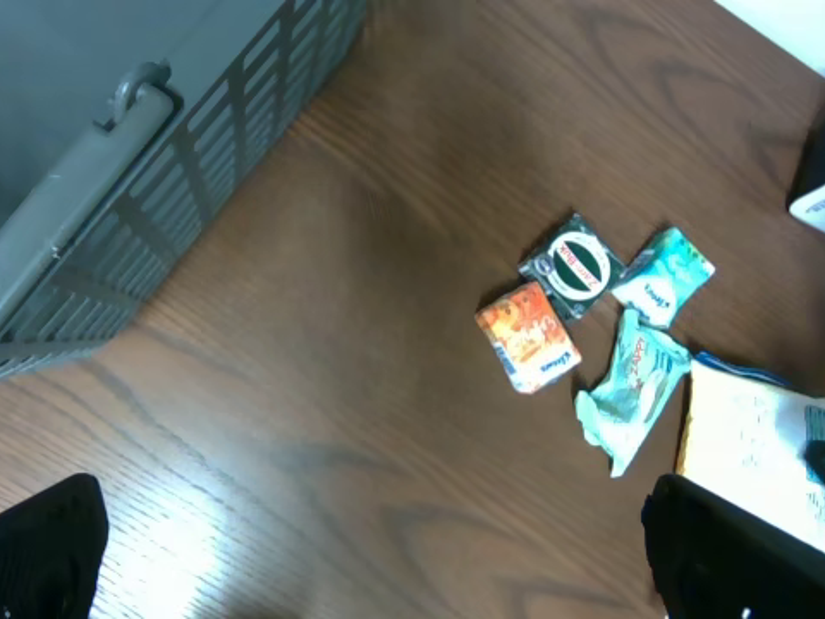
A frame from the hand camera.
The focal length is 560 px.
Question: Tell me the sideways offset of the package at (521, 324) relative to the end effector. Answer in centimetres. Roughly is fine.
Answer: Centering the tool tip on the package at (521, 324) calls for a sideways translation of 12 centimeters right.

Question: how far forward along the gripper's pointing direction is the snack bag at (669, 272) relative to the finger tips
Answer in centimetres. Roughly is fine.
Answer: The gripper's remaining advance to be level with the snack bag at (669, 272) is 35 centimeters.

Question: Where does the snack bag at (669, 272) sit, left or right, with respect to the gripper?
Answer: With respect to the fingers, the snack bag at (669, 272) is located on the right.

